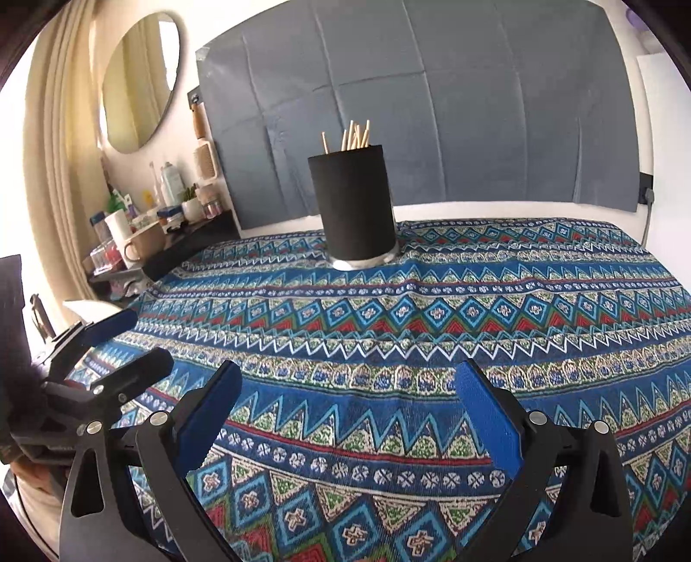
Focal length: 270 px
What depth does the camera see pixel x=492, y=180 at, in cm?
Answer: 48.6 cm
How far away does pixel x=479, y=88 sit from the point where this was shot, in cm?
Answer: 38.1 cm
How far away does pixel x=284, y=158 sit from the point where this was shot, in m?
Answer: 0.596 m
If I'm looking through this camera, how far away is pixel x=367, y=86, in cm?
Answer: 44.9 cm
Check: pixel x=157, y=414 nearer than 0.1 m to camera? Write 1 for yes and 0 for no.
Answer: 1
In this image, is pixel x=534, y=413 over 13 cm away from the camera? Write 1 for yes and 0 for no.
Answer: 0
